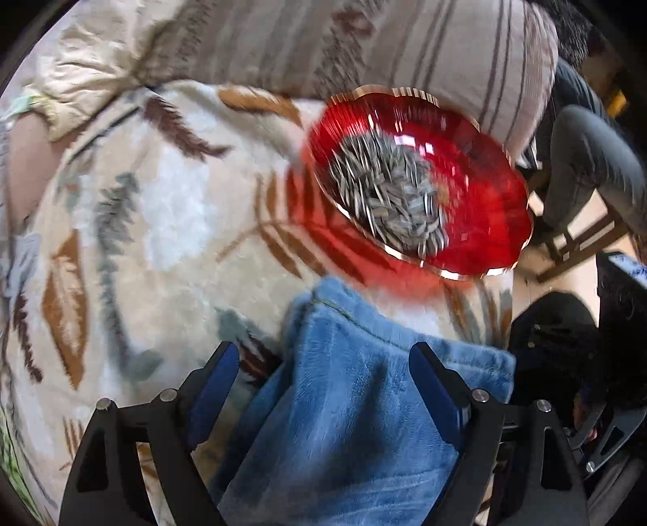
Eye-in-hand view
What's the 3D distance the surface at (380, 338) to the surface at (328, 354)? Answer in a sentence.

Going straight from the surface at (380, 338) to the surface at (328, 354) covers 3.3 centimeters.

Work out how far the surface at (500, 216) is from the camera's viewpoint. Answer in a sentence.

The camera sees the surface at (500, 216) at a depth of 18.7 centimeters.

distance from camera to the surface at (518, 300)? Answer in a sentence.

The estimated depth of the surface at (518, 300) from the camera is 65.3 centimeters.

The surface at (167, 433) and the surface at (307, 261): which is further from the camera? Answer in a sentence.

Between the surface at (167, 433) and the surface at (307, 261), the object deeper in the scene is the surface at (307, 261).

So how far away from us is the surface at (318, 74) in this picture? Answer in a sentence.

The photo places the surface at (318, 74) at a depth of 22.3 centimeters.

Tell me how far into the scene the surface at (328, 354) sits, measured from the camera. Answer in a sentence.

The surface at (328, 354) sits 12.4 centimeters from the camera.

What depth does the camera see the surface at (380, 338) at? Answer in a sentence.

In camera coordinates, the surface at (380, 338) has a depth of 13.6 centimeters.

